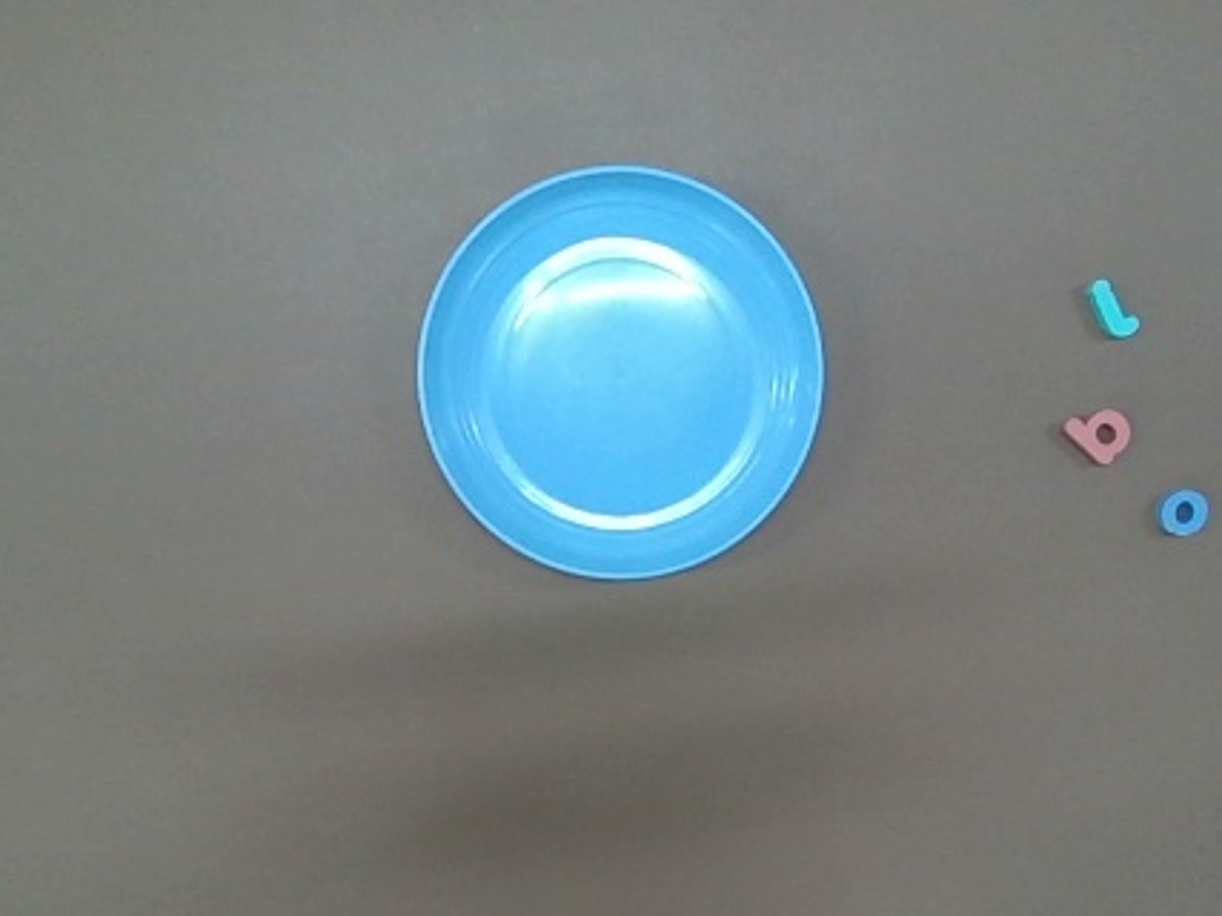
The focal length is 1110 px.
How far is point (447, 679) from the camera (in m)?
0.595
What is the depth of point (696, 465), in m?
0.571
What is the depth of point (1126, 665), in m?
0.608
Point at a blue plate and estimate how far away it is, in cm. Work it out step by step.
Location: (619, 356)
Edge pixels: (621, 167), (621, 576)
Size in the image = 576 - 167 = 409 px
Physical size ≈ 19.8 cm
Distance = focal length × physical size / size in the image = 1110 × 19.8 / 409 = 53.7 cm
